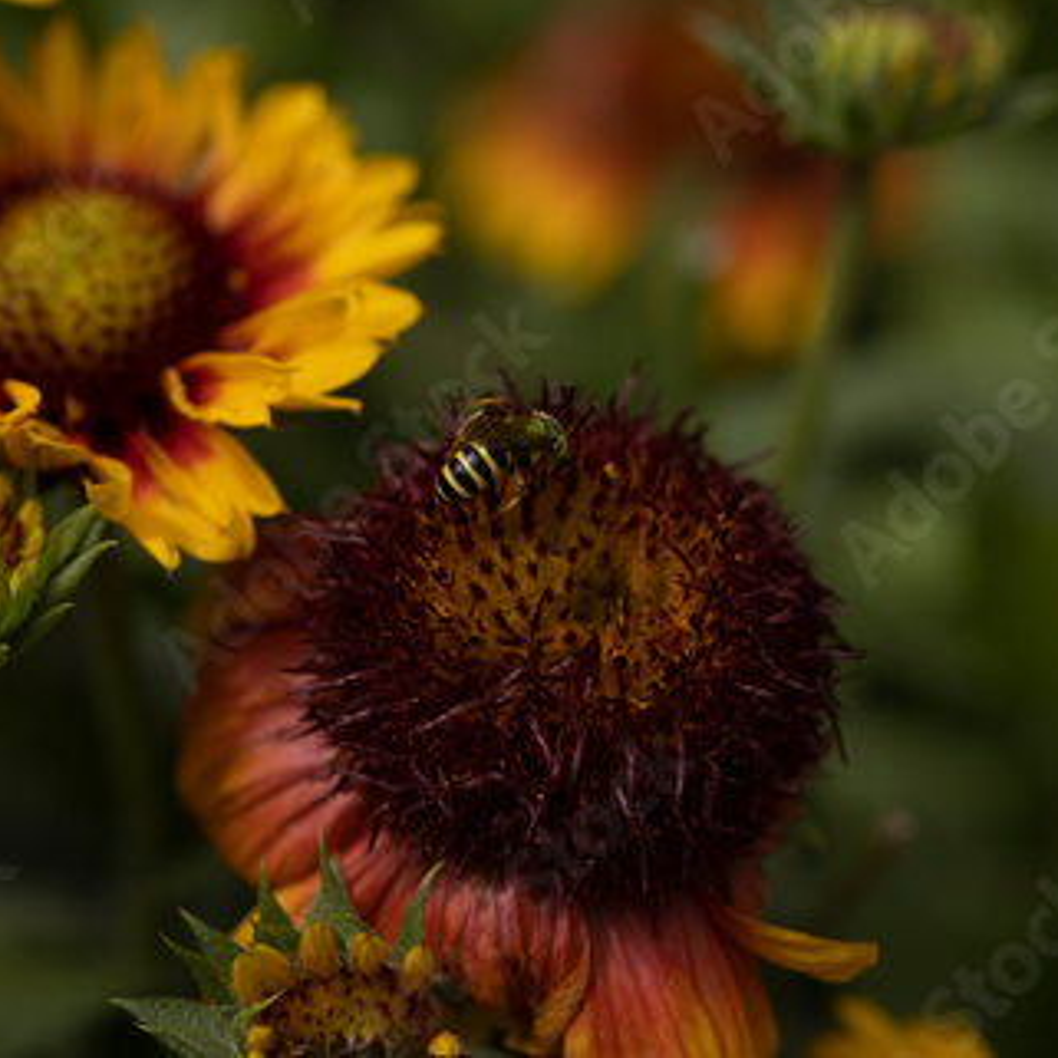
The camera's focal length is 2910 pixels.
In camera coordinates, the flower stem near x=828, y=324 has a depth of 21 cm.
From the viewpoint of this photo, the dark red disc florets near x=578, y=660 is 16 cm away.
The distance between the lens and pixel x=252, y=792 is 18 cm.
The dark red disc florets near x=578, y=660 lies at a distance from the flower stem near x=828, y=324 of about 5 cm.
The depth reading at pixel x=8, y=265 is 18 cm.
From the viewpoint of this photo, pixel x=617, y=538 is 17 cm away.
